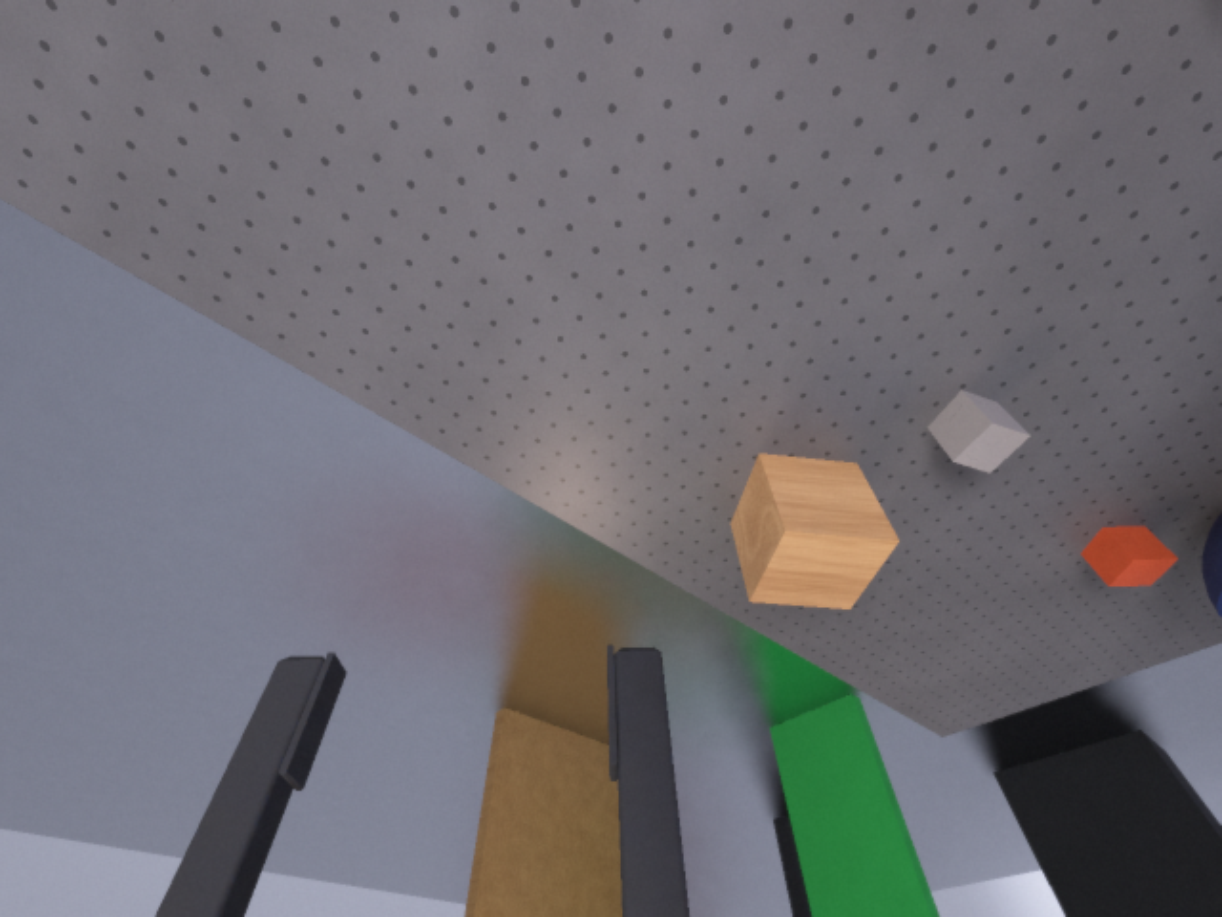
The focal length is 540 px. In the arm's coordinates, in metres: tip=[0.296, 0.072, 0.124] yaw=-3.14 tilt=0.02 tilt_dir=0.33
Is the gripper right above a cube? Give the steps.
Cube: at (1127, 556)
Where the gripper would land: (529, 383)
Error right in the image ≈ 0.303 m
Error up in the image ≈ -0.094 m
Image right, in the arm's axes = (cos(yaw), sin(yaw)) = (cos(-3.14), sin(-3.14)) = (-1.000, -0.002)
Image up, in the arm's axes = (-sin(yaw), cos(yaw)) = (0.002, -1.000)
Move = error right × image right + error up × image up = 0.303 × (-1.000, -0.002) + (-0.094) × (0.002, -1.000) = (-0.303, 0.093) m
Goal = tip + move = (0.296, 0.072) + (-0.303, 0.093) = (-0.007, 0.165) m
Length of the move = √((-0.303)² + 0.093²) = 0.317 m
Lined up (within 0.02 m)? 0.317 ≥ 0.02, so no
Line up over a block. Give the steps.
Block: at (810, 532)
Where the gripper would land: (529, 383)
Error right in the image ≈ 0.117 m
Error up in the image ≈ -0.041 m
Image right, in the arm's axes = (cos(yaw), sin(yaw)) = (cos(-3.14), sin(-3.14)) = (-1.000, -0.002)
Image up, in the arm's axes = (-sin(yaw), cos(yaw)) = (0.002, -1.000)
Move = error right × image right + error up × image up = 0.117 × (-1.000, -0.002) + (-0.041) × (0.002, -1.000) = (-0.117, 0.041) m
Goal = tip + move = (0.296, 0.072) + (-0.117, 0.041) = (0.179, 0.113) m
Length of the move = √((-0.117)² + 0.041²) = 0.124 m
Lined up already (within 0.02 m)? 0.124 ≥ 0.02, so no
